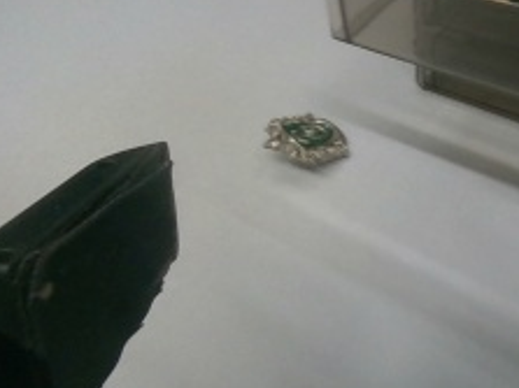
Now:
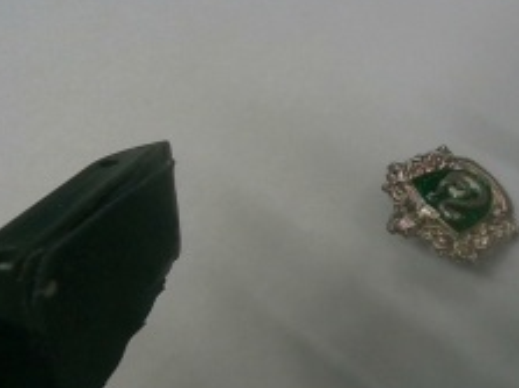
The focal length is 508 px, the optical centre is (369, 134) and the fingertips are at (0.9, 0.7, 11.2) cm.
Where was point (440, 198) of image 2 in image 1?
[298, 134]
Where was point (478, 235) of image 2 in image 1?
[317, 151]
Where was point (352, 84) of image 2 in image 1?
[258, 83]
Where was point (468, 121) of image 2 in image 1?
[328, 100]
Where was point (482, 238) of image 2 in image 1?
[320, 152]
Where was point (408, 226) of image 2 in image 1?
[275, 145]
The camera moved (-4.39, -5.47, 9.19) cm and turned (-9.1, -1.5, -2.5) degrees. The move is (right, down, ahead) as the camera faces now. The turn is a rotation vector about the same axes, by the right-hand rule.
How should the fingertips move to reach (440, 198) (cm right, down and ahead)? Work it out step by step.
In image 1: (298, 134)
Lens distortion: small
Corrected for the turn = (298, 134) rotated by (9.1, 1.5, 2.5) degrees = (313, 50)
Shift in y = 50 - 198 = -148 px
Pixels from centre = 50 - 134 = -84 px
Depth = (focal length * move down - pixels from centre * move ahead) / shift = (508 * (-5.47) - (-84) * 9.19) / (-148) = (-2778.76 - (-771.96)) / (-148) = -2006.8 / (-148) = 13.6 cm
Right of the camera = (x - centre x) * depth / focal length = (440 - 369) * 13.6 / 508 = 1.9 cm
Down from the camera = (y - centre y) * depth / focal length = (198 - 134) * 13.6 / 508 = 1.7 cm
From the fingertips = (right, down, depth) - fingertips = (1.9, 1.7, 13.6) - (0.9, 0.7, 11.2) = (1.0, 1.0, 2.4) cm
Between the fingers? no
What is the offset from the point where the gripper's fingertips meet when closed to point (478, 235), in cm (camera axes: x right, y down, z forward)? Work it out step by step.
In image 1: (317, 151)
Lens distortion: small
Corrected for the turn = (317, 151) rotated by (9.1, 1.5, 2.5) degrees = (331, 68)
Shift in y = 68 - 235 = -167 px
Pixels from centre = 68 - 134 = -66 px
Depth = (focal length * move down - pixels from centre * move ahead) / shift = (508 * (-5.47) - (-66) * 9.19) / (-167) = (-2778.76 - (-606.54)) / (-167) = -2172.22 / (-167) = 13.0 cm
Right of the camera = (x - centre x) * depth / focal length = (478 - 369) * 13.0 / 508 = 2.8 cm
Down from the camera = (y - centre y) * depth / focal length = (235 - 134) * 13.0 / 508 = 2.6 cm
From the fingertips = (right, down, depth) - fingertips = (2.8, 2.6, 13.0) - (0.9, 0.7, 11.2) = (1.9, 1.9, 1.8) cm
Between the fingers? no
